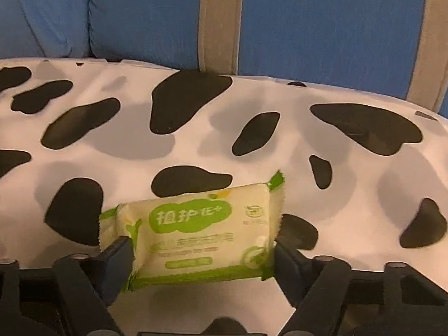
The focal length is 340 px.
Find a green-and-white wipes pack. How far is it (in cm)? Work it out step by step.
Pixel: (213, 236)
Opposite edges: (188, 193), (206, 281)
Size in the image = √((206 - 188)² + (281 - 193)²) = 90 px
True size ≈ 3.8 cm
Distance = focal length · true size / size in the image = 340 · 3.8 / 90 = 14.4 cm
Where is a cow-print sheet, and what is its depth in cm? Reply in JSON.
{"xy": [47, 143], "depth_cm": 29.1}
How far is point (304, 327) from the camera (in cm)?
6.0
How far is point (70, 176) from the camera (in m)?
0.27
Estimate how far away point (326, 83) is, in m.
0.31
